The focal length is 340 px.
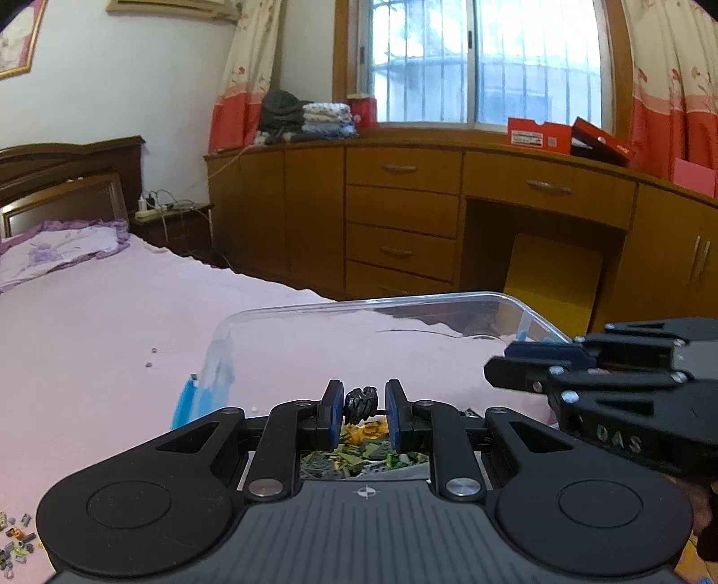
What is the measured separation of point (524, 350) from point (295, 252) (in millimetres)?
1559

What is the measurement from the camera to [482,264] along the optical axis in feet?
4.41

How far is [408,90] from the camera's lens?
1631 mm

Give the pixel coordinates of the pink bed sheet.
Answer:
(112, 324)

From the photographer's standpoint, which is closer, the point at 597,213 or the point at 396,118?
the point at 597,213

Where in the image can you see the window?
(480, 59)

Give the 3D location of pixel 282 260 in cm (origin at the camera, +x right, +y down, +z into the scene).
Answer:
(-45.5, -24.1, 172.0)

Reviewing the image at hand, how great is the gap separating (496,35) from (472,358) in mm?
1769

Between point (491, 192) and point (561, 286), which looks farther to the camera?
point (561, 286)

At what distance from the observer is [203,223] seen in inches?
62.84

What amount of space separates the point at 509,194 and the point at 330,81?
4.407 feet

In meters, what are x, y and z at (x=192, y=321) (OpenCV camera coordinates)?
(-0.315, 0.027, 0.540)

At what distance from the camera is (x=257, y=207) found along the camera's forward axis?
5.578ft

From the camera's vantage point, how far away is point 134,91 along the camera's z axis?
1.28 meters

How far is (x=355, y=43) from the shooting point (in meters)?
1.53

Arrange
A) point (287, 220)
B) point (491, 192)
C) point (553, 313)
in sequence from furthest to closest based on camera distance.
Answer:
point (287, 220)
point (553, 313)
point (491, 192)

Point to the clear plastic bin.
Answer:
[372, 306]

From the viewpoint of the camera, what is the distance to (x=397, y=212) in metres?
1.27

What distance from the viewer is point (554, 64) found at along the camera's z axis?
112.6 cm

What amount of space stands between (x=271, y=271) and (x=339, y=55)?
1.34m
